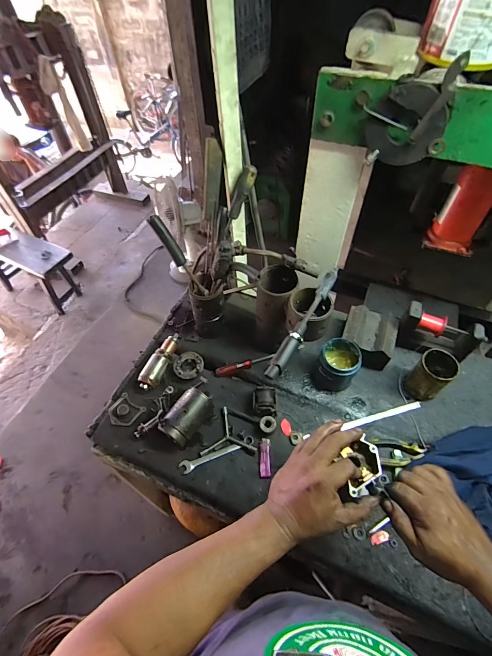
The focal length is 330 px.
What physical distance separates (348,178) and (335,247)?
209mm

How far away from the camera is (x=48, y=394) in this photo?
1762mm

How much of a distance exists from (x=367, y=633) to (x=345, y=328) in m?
0.582

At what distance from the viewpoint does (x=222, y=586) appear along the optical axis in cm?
37.9

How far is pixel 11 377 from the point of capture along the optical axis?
2.100m

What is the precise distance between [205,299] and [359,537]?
580 mm

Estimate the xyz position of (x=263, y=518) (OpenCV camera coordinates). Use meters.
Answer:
(0.023, 0.251, 0.434)

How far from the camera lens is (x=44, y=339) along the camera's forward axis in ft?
7.497

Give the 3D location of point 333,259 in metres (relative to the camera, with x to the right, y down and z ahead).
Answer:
(0.256, -0.203, 0.969)

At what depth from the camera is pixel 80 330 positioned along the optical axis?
2333 mm

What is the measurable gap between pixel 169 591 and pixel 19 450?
155.8 centimetres

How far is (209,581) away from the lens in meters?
0.377

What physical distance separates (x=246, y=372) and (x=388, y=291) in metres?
0.663

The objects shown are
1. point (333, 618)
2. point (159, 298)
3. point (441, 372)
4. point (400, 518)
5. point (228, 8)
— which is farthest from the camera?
point (159, 298)

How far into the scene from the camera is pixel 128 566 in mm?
1299

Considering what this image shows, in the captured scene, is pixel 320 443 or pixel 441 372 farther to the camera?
pixel 441 372

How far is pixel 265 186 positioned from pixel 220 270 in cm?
161.4

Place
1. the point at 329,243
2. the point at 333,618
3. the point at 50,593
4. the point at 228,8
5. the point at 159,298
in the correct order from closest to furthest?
the point at 333,618 < the point at 228,8 < the point at 329,243 < the point at 50,593 < the point at 159,298

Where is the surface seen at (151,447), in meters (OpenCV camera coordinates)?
(-0.212, 0.267, 0.734)

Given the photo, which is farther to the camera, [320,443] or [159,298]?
[159,298]

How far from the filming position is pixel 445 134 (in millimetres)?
607

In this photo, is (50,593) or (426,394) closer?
(426,394)

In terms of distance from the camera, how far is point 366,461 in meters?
0.479
